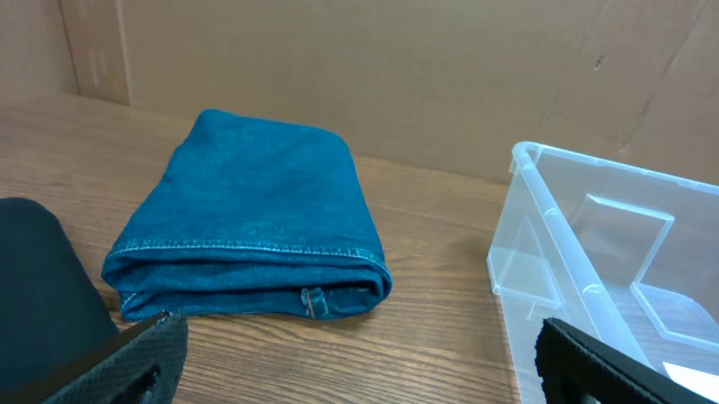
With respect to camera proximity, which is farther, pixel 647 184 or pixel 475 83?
pixel 475 83

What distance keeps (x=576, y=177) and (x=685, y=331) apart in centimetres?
19.3

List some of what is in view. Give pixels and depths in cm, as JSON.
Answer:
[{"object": "black cloth", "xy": [34, 293], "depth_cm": 22.1}]

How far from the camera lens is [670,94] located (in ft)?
1.784

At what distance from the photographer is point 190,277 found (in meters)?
0.267

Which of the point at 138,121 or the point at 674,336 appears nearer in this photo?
the point at 674,336

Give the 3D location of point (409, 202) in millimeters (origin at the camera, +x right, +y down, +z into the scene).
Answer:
(67, -1, 508)

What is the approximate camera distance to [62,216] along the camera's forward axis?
0.357 metres

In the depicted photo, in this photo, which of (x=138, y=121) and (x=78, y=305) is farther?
(x=138, y=121)

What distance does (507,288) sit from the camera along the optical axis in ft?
1.119

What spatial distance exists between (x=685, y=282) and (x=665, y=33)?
0.348 meters

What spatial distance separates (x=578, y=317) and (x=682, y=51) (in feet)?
1.763

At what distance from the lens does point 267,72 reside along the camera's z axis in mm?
577

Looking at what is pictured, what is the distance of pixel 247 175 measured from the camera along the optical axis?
39.8 centimetres

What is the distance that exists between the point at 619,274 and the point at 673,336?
0.074 meters

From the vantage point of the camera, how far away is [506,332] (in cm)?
33.3

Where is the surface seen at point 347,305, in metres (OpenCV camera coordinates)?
(-0.010, 0.082, 0.290)

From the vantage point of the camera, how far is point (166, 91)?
0.608 meters
